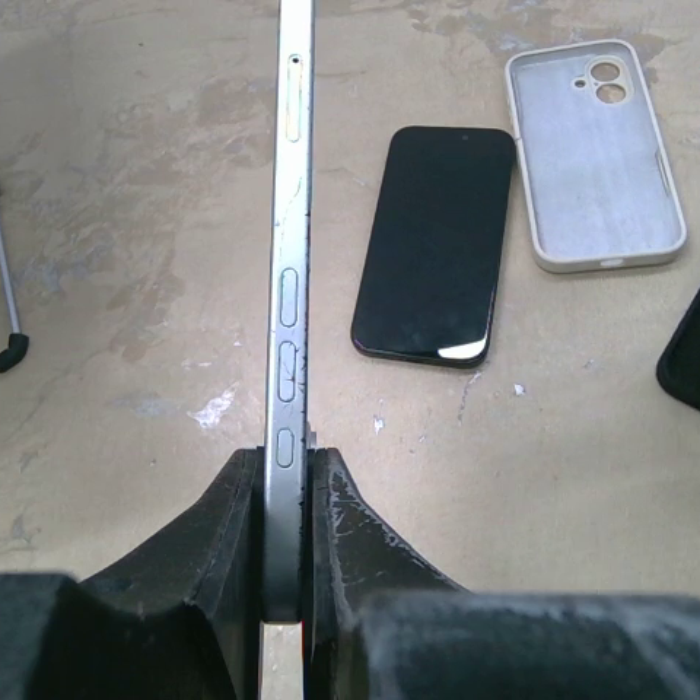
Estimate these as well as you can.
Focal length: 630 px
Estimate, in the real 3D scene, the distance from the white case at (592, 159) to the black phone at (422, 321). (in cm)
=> 13.7 cm
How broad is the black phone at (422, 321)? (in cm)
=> 7.1 cm
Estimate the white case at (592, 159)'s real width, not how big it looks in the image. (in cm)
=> 7.8 cm
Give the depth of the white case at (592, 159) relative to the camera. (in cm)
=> 34.7 cm
